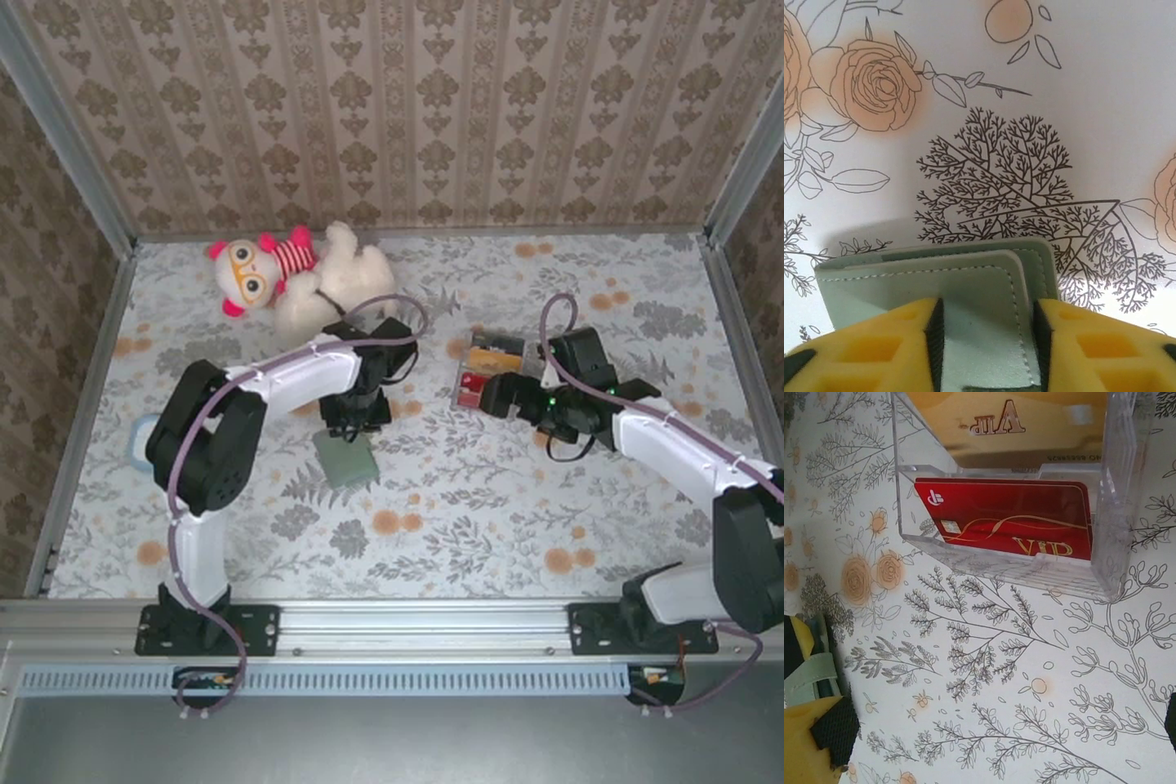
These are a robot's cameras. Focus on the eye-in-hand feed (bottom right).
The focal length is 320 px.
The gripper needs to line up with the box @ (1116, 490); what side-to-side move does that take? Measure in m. Approximately 0.041 m right.
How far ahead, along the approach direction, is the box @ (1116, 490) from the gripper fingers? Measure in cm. 5.6 cm in the pointing direction.
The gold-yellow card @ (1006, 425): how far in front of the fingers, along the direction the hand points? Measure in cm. About 7.9 cm along the axis.
